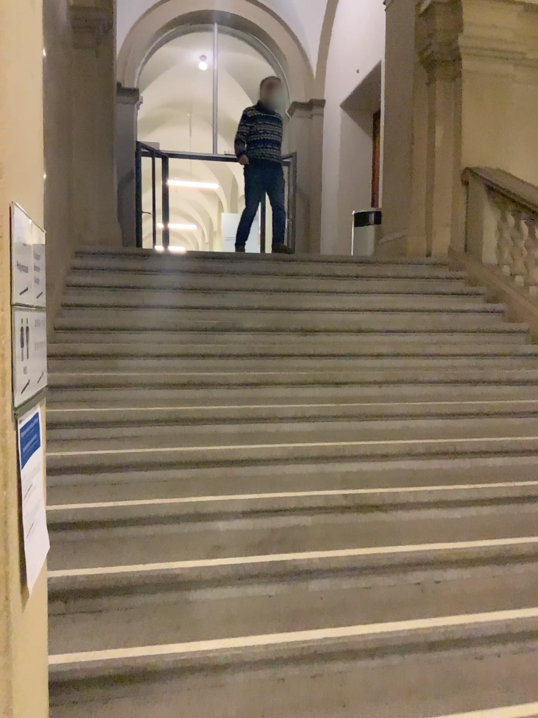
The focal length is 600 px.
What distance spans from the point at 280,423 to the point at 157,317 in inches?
53.1

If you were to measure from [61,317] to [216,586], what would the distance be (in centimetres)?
232

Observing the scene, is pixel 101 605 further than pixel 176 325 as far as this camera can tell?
No

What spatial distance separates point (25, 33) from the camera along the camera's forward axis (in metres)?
1.33

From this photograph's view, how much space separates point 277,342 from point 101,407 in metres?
1.31

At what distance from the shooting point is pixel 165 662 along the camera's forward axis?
200 centimetres

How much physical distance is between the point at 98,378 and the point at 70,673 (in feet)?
5.84

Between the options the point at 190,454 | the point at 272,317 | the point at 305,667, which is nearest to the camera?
the point at 305,667

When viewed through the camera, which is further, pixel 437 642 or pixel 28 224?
pixel 437 642

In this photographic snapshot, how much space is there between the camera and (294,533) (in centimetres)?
261

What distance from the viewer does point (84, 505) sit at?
8.48ft

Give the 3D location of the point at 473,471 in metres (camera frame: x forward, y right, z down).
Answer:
(3.08, 1.07, 0.62)

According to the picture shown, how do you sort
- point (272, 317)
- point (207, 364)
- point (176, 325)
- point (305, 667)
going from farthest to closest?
point (272, 317)
point (176, 325)
point (207, 364)
point (305, 667)

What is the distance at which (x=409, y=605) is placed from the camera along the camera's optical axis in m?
2.34

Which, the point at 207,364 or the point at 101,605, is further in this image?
the point at 207,364

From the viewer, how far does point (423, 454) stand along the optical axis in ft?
10.5

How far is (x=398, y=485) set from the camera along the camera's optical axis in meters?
2.95

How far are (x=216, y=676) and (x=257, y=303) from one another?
2921 millimetres

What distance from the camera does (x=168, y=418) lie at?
326 cm

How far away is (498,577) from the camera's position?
8.19 ft

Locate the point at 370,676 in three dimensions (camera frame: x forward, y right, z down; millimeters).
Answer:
(2109, 361, 1150)

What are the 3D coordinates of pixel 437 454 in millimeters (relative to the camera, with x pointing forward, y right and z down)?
(3191, 907, 553)

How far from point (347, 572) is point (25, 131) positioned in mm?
2041
